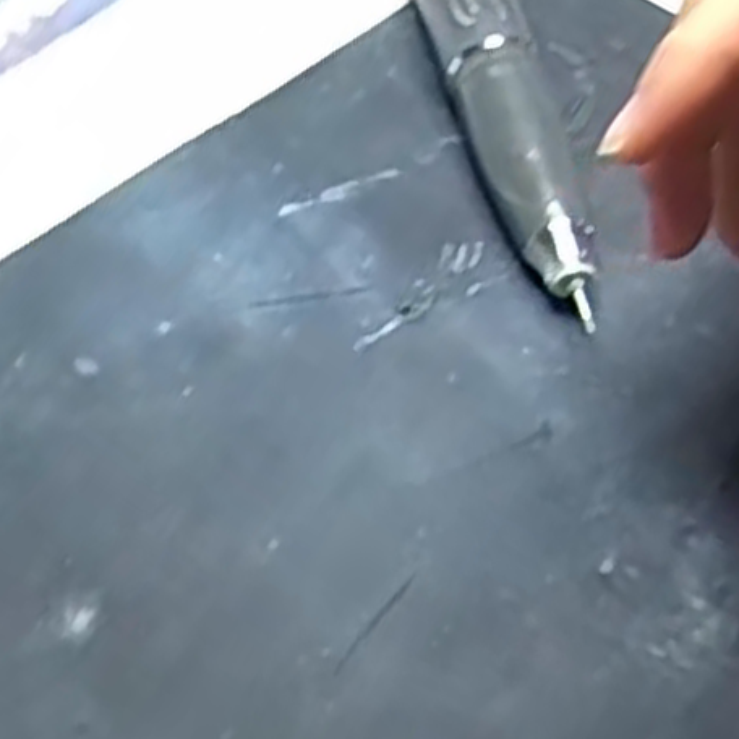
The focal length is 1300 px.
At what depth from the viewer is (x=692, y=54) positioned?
0.21 meters

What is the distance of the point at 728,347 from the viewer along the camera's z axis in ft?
1.06

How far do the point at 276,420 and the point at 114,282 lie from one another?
0.198 ft

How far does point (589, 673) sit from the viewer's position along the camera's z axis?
10.79 inches

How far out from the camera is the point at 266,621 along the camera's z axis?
28.2 cm

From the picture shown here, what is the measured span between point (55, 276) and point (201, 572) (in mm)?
93

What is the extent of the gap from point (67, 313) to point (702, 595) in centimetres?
16.7

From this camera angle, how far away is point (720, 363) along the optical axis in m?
0.32

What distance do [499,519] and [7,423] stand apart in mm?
117

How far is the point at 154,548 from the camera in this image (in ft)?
0.96

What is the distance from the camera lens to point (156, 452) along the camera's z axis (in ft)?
1.01

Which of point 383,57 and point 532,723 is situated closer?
point 532,723

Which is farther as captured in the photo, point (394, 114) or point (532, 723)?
point (394, 114)

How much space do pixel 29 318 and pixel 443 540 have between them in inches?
4.67

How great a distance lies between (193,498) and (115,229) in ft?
0.28

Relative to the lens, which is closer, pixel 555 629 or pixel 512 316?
pixel 555 629

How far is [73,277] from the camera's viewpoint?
0.34 meters

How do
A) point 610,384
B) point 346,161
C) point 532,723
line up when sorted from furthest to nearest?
1. point 346,161
2. point 610,384
3. point 532,723

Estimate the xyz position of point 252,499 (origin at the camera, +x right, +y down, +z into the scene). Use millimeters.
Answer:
(-26, 29, 298)

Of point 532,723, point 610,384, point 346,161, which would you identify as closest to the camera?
point 532,723

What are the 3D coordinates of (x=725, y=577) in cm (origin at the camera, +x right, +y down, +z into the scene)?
(7.8, 4.5, 28.6)

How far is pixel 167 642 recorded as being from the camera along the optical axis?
28.0cm

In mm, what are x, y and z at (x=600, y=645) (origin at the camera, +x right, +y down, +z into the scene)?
(49, 58, 278)
